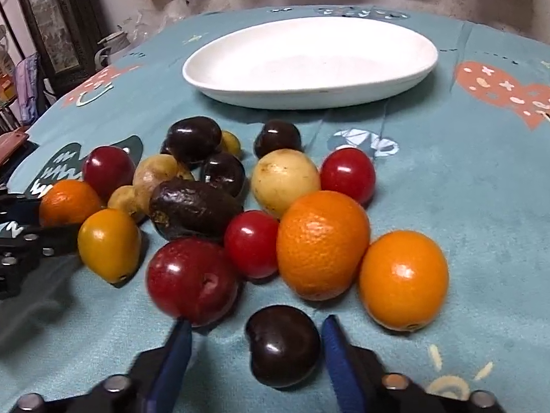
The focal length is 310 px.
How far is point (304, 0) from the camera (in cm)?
84.2
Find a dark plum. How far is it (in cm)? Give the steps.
Pixel: (282, 346)
Opposite edges: (249, 352), (320, 341)
Span in pixels = √((320 - 249)² + (352 - 341)²) = 72 px
True span ≈ 2.6 cm
Distance = focal length · true span / span in pixels = 310 · 2.6 / 72 = 11.2 cm
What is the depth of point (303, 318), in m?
0.11
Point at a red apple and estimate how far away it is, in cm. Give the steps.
Pixel: (192, 280)
Opposite edges: (150, 261), (236, 298)
Span in pixels = √((236 - 150)² + (298 - 261)²) = 94 px
True span ≈ 3.9 cm
Distance = focal length · true span / span in pixels = 310 · 3.9 / 94 = 12.9 cm
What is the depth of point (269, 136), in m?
0.18
